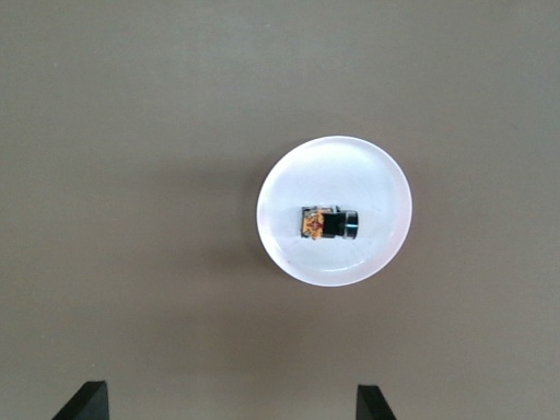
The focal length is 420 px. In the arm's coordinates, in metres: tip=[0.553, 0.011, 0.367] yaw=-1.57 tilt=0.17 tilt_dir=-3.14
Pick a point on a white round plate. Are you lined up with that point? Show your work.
White round plate: pixel (340, 171)
Going straight down, the gripper lands at: (251, 205)
Offset right in the picture: about 0.106 m
Offset up in the picture: about 0.042 m
Picture right, in the arm's axes = (cos(yaw), sin(yaw)) = (cos(-1.57), sin(-1.57)) = (0.001, -1.000)
Picture up, in the arm's axes = (-sin(yaw), cos(yaw)) = (1.000, 0.001)
Move = offset right * picture right + offset up * picture up = 0.106 * (0.001, -1.000) + 0.042 * (1.000, 0.001) = (0.042, -0.106) m
New position = tip + move = (0.553, 0.011) + (0.042, -0.106) = (0.595, -0.095) m
Distance to move = sqrt(0.042^2 + (-0.106)^2) = 0.114 m
Lined up (within 0.02 m)? 0.114 >= 0.02, so no
